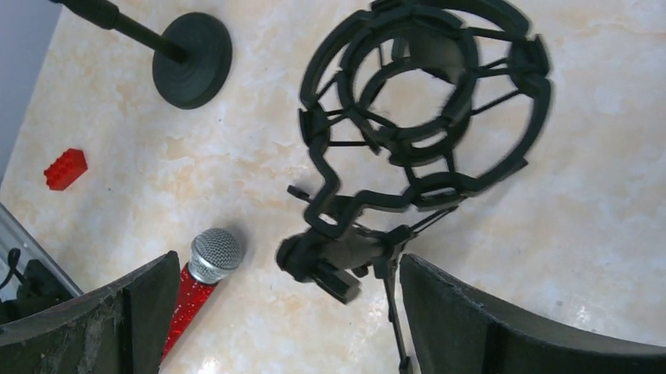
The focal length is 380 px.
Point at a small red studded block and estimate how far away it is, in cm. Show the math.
Location: (63, 172)
Edges: (48, 185), (83, 154)
Size in the image = sqrt((83 - 48)^2 + (185 - 154)^2) = 47 px
Real size: about 6.8 cm
Distance = focal length * real size / size in the image = 380 * 6.8 / 47 = 55.0 cm
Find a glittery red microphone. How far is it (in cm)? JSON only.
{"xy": [216, 258], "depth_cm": 35.4}
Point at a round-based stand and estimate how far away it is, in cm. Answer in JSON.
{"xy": [188, 81], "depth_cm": 41.8}
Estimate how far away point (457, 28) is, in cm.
13.4
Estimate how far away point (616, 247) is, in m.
0.256
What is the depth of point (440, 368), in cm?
10.7
